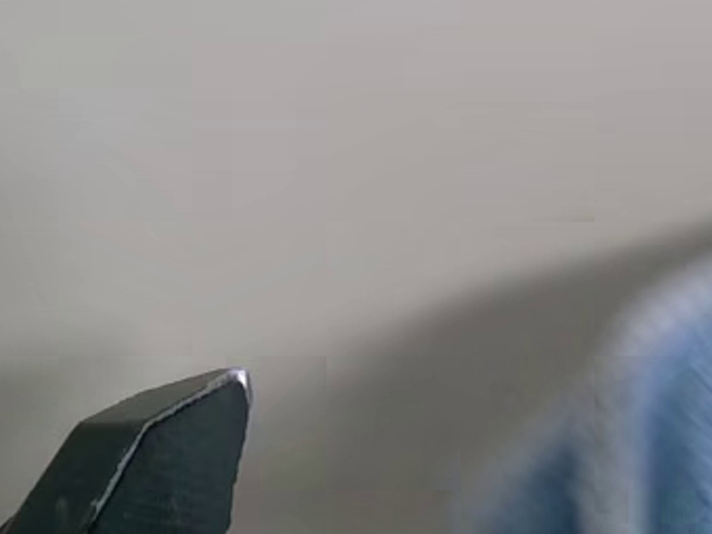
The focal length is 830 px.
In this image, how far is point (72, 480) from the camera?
0.230 ft

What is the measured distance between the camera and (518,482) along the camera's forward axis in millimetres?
138

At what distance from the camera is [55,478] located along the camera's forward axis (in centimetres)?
7.1

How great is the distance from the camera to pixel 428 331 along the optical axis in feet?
0.498

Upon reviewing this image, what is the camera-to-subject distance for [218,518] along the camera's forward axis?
0.092 metres
